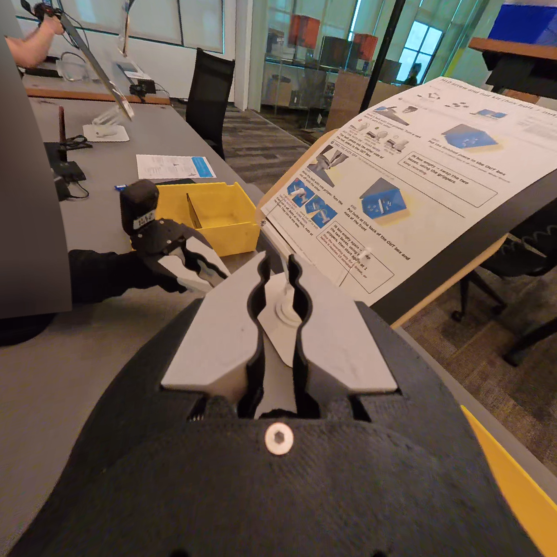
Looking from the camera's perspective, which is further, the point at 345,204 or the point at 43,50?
the point at 43,50

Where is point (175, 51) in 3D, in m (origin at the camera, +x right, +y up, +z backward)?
(-1.696, 3.722, -3.831)

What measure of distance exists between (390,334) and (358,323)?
1.1cm

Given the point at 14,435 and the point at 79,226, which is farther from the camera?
the point at 79,226

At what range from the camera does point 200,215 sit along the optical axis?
693mm

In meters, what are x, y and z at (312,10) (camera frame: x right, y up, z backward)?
(0.582, 4.652, -4.062)

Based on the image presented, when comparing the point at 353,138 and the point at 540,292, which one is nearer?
the point at 353,138

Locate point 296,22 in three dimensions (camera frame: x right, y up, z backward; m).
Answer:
(0.304, 4.441, -4.049)

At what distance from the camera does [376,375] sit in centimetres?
6.7

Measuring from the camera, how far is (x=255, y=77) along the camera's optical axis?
438.3 cm

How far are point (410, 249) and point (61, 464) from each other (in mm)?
517

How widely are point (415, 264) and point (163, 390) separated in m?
0.31

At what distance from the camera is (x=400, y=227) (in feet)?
1.03

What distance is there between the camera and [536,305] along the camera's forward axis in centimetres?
179.7

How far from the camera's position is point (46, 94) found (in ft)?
4.29

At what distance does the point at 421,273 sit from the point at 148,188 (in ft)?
1.18

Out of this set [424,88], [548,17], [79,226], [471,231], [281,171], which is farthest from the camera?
[281,171]

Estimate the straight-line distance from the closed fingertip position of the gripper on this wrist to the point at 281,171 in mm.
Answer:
2964

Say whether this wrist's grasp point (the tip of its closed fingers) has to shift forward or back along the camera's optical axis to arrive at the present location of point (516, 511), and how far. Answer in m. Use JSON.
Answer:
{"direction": "forward", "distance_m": 0.132}

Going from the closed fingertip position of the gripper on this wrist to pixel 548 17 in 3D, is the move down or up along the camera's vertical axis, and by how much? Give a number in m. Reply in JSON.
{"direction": "up", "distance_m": 0.970}

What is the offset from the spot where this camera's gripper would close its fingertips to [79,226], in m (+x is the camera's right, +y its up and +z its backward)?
(-0.517, 0.121, -0.455)

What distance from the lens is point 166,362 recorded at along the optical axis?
2.74 inches

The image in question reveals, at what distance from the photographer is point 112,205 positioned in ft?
2.29

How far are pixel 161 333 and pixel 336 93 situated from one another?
12.811ft

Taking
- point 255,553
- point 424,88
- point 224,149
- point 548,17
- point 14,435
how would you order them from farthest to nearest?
point 224,149, point 548,17, point 424,88, point 14,435, point 255,553

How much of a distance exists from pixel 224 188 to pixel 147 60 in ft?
15.88

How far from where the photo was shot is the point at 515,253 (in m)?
1.35
